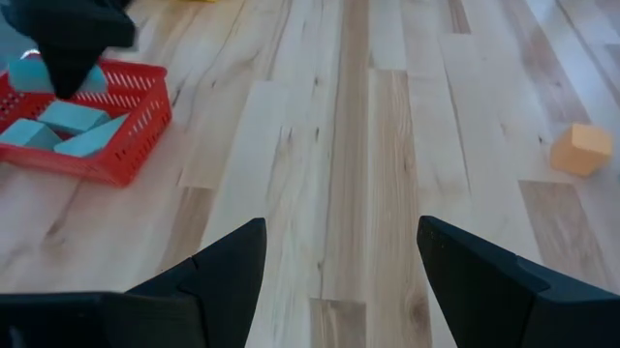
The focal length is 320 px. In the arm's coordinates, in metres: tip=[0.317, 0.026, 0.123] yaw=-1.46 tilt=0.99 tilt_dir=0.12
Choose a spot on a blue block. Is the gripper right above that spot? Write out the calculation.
Blue block: at (29, 133)
Going straight down, the gripper lands at: (332, 320)
Gap right in the image ~ -0.264 m
Gap up in the image ~ 0.145 m
Image right, in the arm's axes = (cos(yaw), sin(yaw)) = (cos(-1.46), sin(-1.46)) = (0.111, -0.994)
Image up, in the arm's axes = (-sin(yaw), cos(yaw)) = (0.994, 0.111)
Move = gap right * image right + gap up * image up = -0.264 * (0.111, -0.994) + 0.145 * (0.994, 0.111) = (0.115, 0.279) m
New position = tip + move = (0.317, 0.026) + (0.115, 0.279) = (0.432, 0.305) m
Distance to move = sqrt(0.115**2 + 0.279**2) = 0.302 m
Lined up (within 0.02 m)? 0.302 >= 0.02, so no
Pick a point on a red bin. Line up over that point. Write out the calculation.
Red bin: at (117, 168)
Going straight down, the gripper lands at: (332, 320)
Gap right in the image ~ -0.177 m
Gap up in the image ~ 0.112 m
Image right, in the arm's axes = (cos(yaw), sin(yaw)) = (cos(-1.46), sin(-1.46)) = (0.111, -0.994)
Image up, in the arm's axes = (-sin(yaw), cos(yaw)) = (0.994, 0.111)
Move = gap right * image right + gap up * image up = -0.177 * (0.111, -0.994) + 0.112 * (0.994, 0.111) = (0.092, 0.188) m
New position = tip + move = (0.317, 0.026) + (0.092, 0.188) = (0.409, 0.214) m
Distance to move = sqrt(0.092**2 + 0.188**2) = 0.209 m
Lined up already (within 0.02 m)? 0.209 >= 0.02, so no
